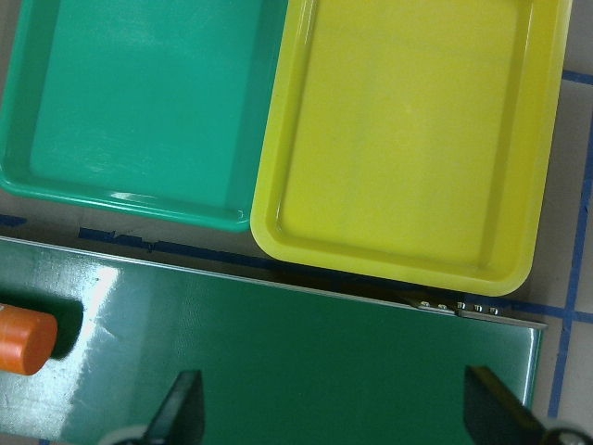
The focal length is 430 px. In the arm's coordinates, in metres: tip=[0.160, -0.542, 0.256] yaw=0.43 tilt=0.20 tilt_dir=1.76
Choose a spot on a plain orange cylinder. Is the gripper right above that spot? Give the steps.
Plain orange cylinder: at (28, 331)
Spot straight below the gripper: (303, 315)
Error right in the picture ≈ -0.203 m
Error up in the picture ≈ -0.003 m
Picture right, in the arm's axes = (cos(yaw), sin(yaw)) = (cos(0.43), sin(0.43)) = (0.909, 0.417)
Picture up, in the arm's axes = (-sin(yaw), cos(yaw)) = (-0.417, 0.909)
Move = error right × picture right + error up × picture up = -0.203 × (0.909, 0.417) + (-0.003) × (-0.417, 0.909) = (-0.183, -0.087) m
Target = tip + move = (0.160, -0.542) + (-0.183, -0.087) = (-0.023, -0.629) m
Distance to move = √((-0.183)² + (-0.087)²) = 0.203 m
Lined up (within 0.02 m)? 0.203 ≥ 0.02, so no
